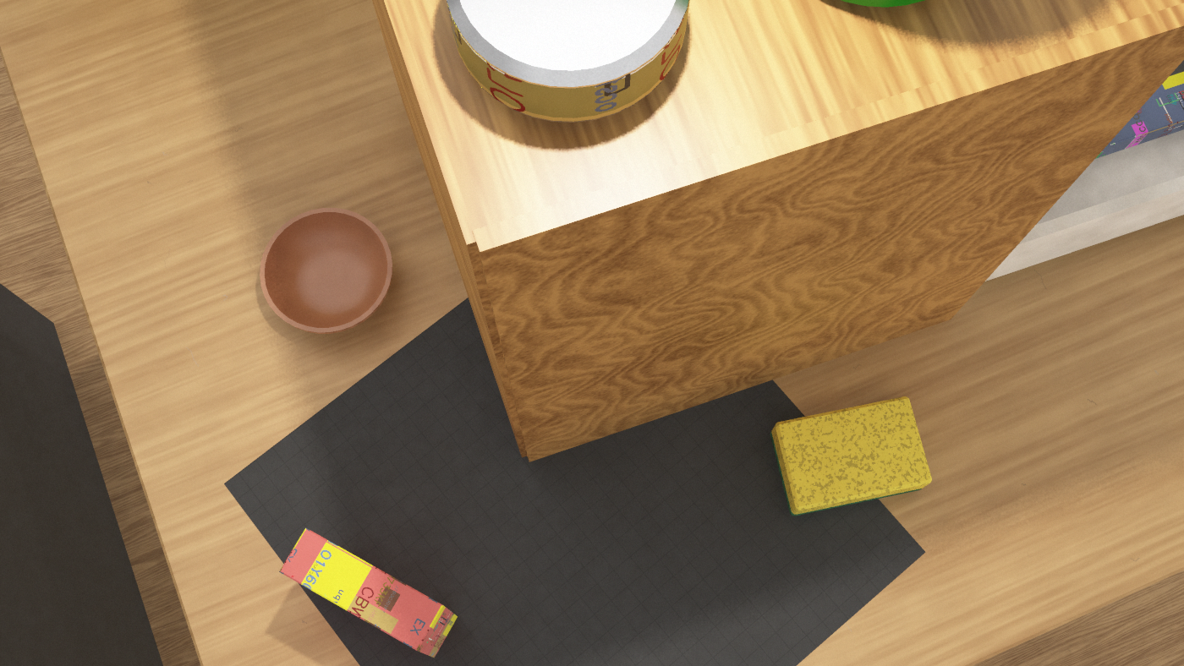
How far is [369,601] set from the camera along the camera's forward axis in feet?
2.34

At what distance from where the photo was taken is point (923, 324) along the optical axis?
2.732 ft

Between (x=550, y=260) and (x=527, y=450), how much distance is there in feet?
1.04

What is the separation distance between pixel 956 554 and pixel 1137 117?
31.1 cm

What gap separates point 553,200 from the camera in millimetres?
458

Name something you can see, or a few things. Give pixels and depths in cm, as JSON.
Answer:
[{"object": "box", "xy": [369, 593], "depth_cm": 71.5}, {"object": "bowl", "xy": [326, 270], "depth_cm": 85.2}]

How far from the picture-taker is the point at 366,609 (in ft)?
2.34

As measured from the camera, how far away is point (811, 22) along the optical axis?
1.570 ft

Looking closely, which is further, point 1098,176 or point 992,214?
point 1098,176

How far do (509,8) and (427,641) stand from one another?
406mm

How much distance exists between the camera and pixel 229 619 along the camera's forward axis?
0.79m

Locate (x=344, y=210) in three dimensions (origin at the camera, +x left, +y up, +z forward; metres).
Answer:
(0.159, 0.079, 0.839)

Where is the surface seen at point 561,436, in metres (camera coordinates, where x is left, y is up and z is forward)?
(0.018, -0.062, 0.780)

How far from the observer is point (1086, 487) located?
32.11 inches

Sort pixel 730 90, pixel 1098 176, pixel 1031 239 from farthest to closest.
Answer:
pixel 1098 176, pixel 1031 239, pixel 730 90

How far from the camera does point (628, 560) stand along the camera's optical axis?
80.2 cm

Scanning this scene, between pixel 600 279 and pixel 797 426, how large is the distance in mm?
310

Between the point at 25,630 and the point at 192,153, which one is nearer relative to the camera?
the point at 192,153
